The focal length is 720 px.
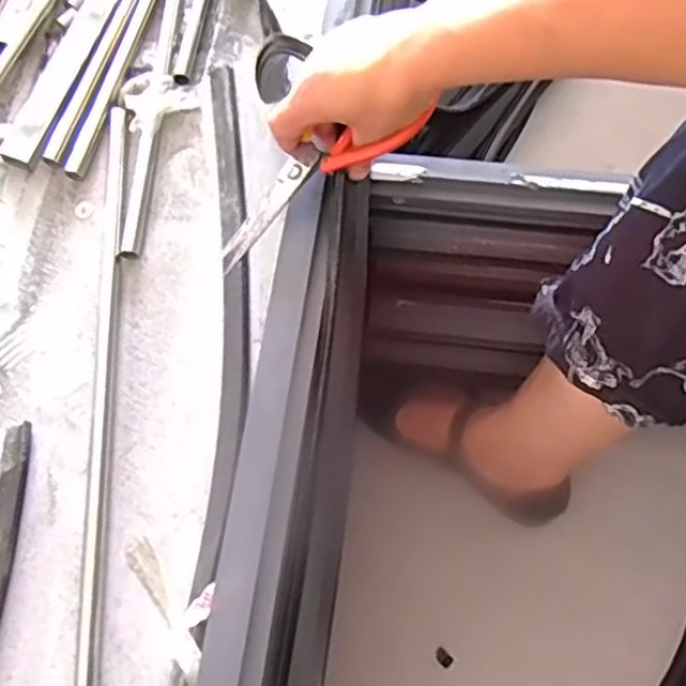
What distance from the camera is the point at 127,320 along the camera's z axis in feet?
2.729

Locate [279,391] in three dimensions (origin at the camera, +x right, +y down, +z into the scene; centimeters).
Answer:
(-4.1, 3.1, 47.2)

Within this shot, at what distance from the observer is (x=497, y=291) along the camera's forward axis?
2.105ft

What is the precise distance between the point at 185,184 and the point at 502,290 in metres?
0.448

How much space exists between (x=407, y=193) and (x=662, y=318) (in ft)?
0.688

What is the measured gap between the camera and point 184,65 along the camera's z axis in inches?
37.46

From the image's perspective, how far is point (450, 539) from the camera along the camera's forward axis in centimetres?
73.8

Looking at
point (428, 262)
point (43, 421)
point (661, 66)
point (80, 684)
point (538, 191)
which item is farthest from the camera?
point (43, 421)

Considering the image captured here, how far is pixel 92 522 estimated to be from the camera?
29.44 inches

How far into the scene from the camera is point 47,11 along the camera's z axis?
998 mm

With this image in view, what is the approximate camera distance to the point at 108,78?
944mm

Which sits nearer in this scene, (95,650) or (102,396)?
(95,650)

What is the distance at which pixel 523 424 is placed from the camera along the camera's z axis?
0.617 metres

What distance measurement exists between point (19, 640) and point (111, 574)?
10.6 centimetres

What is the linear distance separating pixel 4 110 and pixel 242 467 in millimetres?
737

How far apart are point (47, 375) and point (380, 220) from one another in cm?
44.9

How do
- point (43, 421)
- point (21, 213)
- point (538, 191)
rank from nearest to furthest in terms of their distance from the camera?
point (538, 191)
point (43, 421)
point (21, 213)

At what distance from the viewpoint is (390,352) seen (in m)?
0.701

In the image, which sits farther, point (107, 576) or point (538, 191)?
point (107, 576)

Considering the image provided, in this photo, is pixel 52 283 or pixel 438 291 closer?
pixel 438 291

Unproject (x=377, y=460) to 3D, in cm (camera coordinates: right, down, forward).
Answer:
(3.6, 12.3, 75.5)

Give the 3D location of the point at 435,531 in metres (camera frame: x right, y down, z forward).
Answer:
(0.094, 0.192, 0.739)

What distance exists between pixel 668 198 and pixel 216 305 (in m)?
0.553
